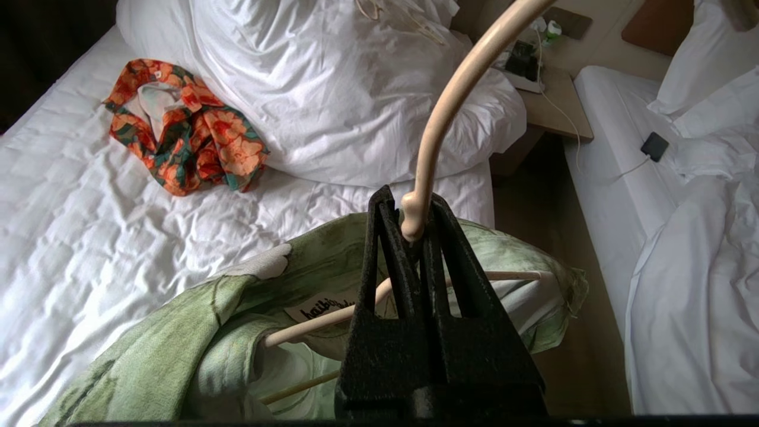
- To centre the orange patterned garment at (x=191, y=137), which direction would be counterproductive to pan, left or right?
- right
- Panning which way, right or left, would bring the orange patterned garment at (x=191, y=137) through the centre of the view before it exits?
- left
